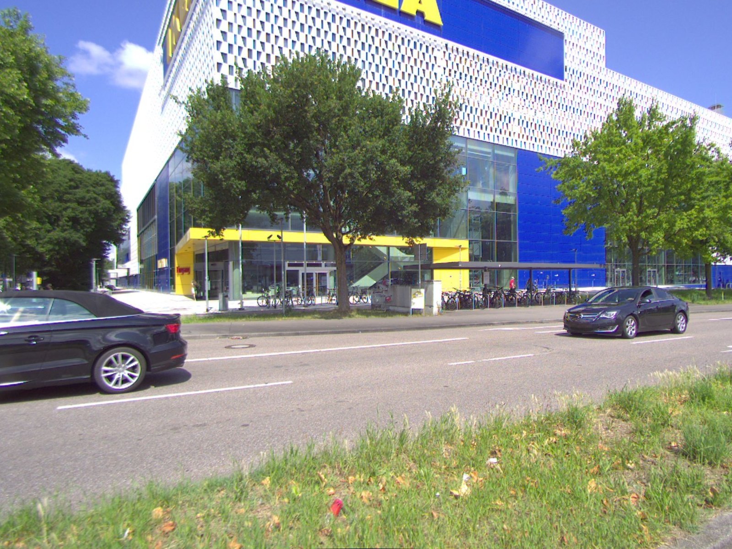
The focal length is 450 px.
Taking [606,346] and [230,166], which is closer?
[606,346]

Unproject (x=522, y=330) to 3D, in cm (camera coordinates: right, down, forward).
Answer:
(470, 161, 1349)

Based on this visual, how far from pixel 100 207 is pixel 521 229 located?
173ft

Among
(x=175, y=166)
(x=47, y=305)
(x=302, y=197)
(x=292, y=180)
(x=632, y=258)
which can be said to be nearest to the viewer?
(x=47, y=305)

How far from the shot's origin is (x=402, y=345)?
1001cm

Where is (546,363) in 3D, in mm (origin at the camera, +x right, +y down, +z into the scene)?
(2922, 1392, 7279)

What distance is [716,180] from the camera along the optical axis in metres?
33.3

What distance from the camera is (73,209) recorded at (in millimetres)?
57304

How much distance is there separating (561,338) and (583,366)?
396 cm

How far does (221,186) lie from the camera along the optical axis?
16138mm

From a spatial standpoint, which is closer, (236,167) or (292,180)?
(236,167)

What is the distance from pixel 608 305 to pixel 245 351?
994 centimetres

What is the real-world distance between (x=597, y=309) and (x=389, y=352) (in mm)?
7262

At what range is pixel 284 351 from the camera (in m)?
9.28

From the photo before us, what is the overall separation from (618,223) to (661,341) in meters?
22.6

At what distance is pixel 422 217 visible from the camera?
72.9 ft

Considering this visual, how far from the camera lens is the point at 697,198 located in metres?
30.4

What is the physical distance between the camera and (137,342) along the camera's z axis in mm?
6449

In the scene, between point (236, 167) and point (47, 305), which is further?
point (236, 167)

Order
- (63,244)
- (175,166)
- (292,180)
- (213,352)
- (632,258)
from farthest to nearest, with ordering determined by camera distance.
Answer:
1. (63,244)
2. (632,258)
3. (292,180)
4. (175,166)
5. (213,352)

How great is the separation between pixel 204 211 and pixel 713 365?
14.8m

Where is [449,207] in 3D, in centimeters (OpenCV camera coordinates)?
(408, -315, 2207)

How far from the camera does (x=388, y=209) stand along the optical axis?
18038 millimetres
